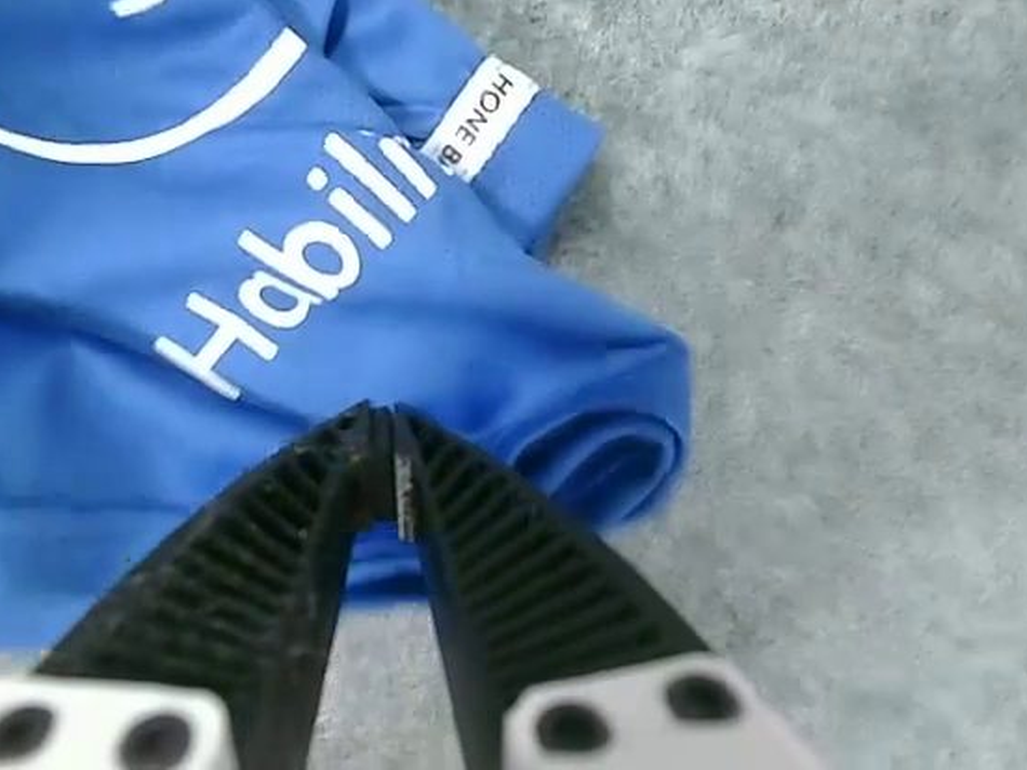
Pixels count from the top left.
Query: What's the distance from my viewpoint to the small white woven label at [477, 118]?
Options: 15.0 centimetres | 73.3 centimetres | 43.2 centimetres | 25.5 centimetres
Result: 15.0 centimetres
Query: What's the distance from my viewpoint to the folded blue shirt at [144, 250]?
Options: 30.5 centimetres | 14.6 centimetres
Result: 14.6 centimetres
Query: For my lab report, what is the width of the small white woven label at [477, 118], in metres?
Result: 0.011 metres.
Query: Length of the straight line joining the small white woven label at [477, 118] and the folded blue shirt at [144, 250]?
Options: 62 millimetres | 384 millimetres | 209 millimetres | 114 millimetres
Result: 62 millimetres
